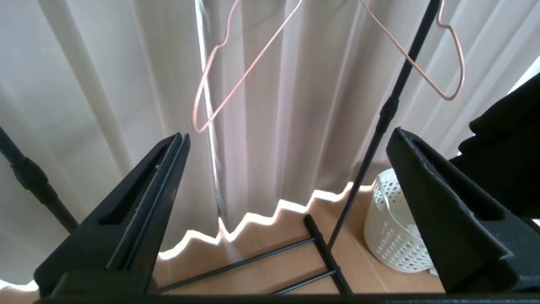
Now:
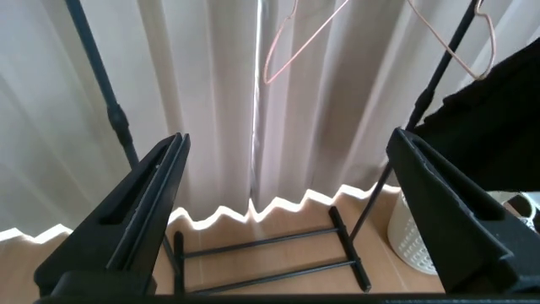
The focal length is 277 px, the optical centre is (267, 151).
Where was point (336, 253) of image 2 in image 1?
[315, 265]
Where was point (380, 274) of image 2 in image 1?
[360, 280]
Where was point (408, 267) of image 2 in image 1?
[388, 269]
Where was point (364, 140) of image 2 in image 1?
[331, 146]
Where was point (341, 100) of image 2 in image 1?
[303, 109]
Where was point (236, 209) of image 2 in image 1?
[206, 232]
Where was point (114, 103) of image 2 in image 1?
[20, 158]
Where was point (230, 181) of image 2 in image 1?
[195, 204]
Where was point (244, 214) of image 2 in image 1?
[215, 235]
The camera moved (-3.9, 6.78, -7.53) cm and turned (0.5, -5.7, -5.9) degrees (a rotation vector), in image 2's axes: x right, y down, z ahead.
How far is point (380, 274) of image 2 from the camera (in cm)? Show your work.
Match in image 1: (360, 280)
Lens distortion: small
Without the rotation = (360, 280) rotated by (-0.5, 5.7, 5.9) degrees = (378, 299)
Shift in y = 299 - 274 = 25 px
Pixels from centre = 299 - 151 = 148 px
Depth = (focal length * move down - pixels from centre * move ahead) / shift = (277 * 6.78 - 148 * (-7.53)) / 25 = (1878.06 - (-1114.44)) / 25 = 2992.5 / 25 = 119.7 cm
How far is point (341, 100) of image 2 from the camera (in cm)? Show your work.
Match in image 1: (303, 109)
Lens distortion: small
Without the rotation = (303, 109) rotated by (-0.5, 5.7, 5.9) degrees = (335, 116)
Shift in y = 116 - 100 = 16 px
Pixels from centre = 116 - 151 = -35 px
Depth = (focal length * move down - pixels from centre * move ahead) / shift = (277 * 6.78 - (-35) * (-7.53)) / 16 = (1878.06 - 263.55) / 16 = 1614.51 / 16 = 100.9 cm
